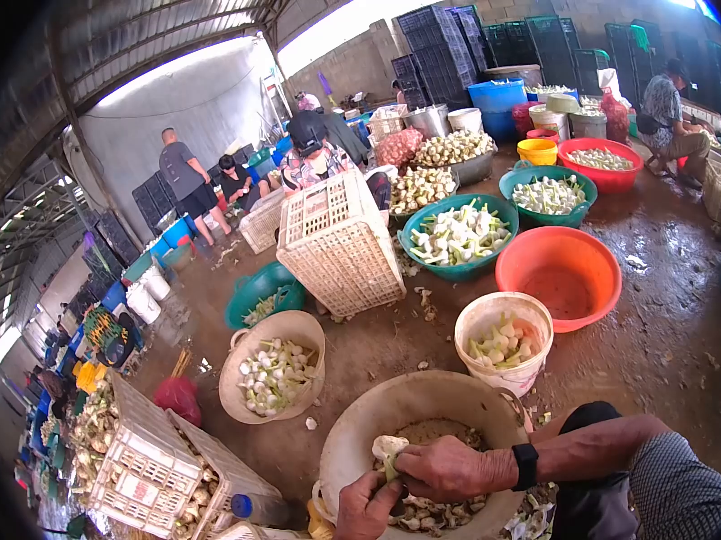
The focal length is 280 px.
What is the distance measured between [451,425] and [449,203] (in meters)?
1.085

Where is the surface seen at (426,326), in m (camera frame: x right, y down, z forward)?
(0.261, 0.226, 1.059)

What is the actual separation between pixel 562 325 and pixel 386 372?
2.129ft

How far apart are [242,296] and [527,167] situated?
191.7 centimetres

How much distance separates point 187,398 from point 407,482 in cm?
116.2

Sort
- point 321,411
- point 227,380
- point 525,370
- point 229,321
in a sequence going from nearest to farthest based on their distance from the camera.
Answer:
point 525,370
point 321,411
point 227,380
point 229,321

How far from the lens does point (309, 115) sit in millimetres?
1110

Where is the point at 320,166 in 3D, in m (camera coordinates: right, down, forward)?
(-0.218, -0.547, 1.376)

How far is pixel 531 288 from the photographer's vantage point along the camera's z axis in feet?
3.051

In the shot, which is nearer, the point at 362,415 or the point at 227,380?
the point at 362,415

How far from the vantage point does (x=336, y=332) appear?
1227mm

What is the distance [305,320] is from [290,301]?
0.804 ft

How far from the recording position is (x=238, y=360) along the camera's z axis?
117.3 cm

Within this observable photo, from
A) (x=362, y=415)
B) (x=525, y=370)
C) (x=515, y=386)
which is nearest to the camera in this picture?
(x=525, y=370)

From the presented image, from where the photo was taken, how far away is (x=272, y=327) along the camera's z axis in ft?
4.071

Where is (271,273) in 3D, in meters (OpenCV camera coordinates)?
(-0.578, 0.021, 1.728)

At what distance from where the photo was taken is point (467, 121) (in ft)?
7.326

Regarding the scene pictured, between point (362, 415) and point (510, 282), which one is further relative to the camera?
point (510, 282)

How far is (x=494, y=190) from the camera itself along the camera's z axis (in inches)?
66.67

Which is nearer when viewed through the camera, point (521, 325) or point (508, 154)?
point (521, 325)

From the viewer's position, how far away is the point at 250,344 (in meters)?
1.226

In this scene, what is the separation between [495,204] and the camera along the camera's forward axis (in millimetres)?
1225

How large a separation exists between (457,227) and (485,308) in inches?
20.08
